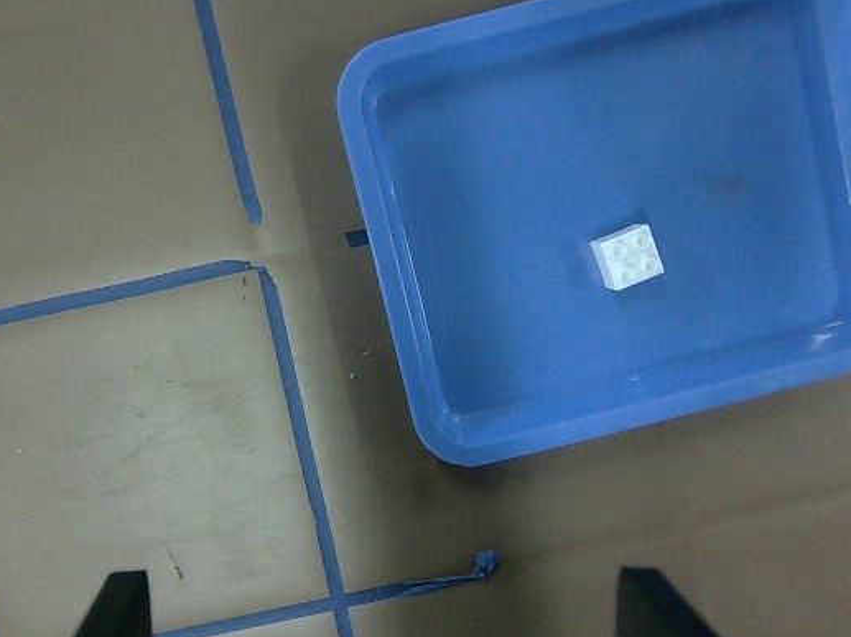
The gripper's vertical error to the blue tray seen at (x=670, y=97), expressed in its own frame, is 0.15 meters up.
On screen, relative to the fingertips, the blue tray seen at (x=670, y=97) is higher.
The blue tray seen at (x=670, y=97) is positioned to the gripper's right.
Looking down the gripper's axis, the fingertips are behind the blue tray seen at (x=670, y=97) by 0.35 meters.
